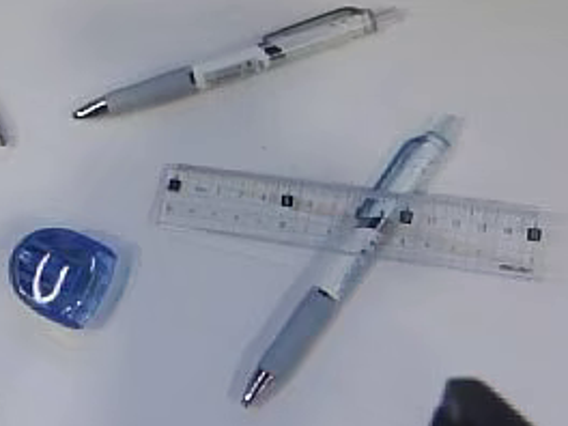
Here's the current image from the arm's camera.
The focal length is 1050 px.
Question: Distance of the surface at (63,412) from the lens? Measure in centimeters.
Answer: 42.7 cm

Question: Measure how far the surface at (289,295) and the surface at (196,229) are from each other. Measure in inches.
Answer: 1.9 in

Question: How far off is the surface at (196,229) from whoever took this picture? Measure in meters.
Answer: 0.445 m

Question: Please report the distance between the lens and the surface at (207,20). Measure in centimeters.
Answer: 47.4 cm

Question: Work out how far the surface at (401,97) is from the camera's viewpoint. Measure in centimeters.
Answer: 46.1 cm

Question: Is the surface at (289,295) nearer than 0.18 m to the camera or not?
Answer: no

